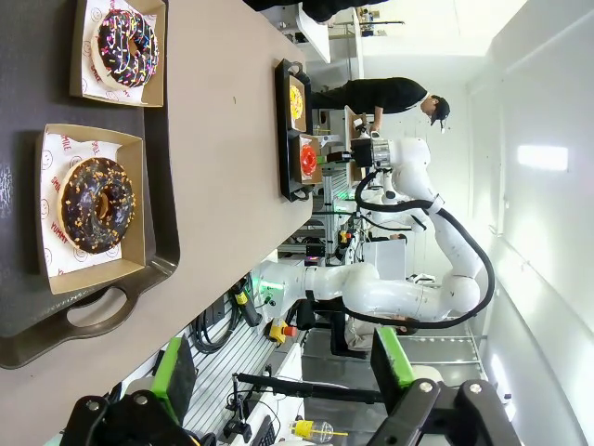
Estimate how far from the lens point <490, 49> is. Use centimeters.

approx. 332.8 centimeters

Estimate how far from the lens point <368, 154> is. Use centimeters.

approx. 96.7 centimeters

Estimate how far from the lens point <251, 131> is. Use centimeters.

approx. 72.1 centimeters

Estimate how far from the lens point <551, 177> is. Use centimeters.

approx. 239.4 centimeters

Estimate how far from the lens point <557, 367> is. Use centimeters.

approx. 207.9 centimeters

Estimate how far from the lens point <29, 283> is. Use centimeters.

approx. 23.8 centimeters

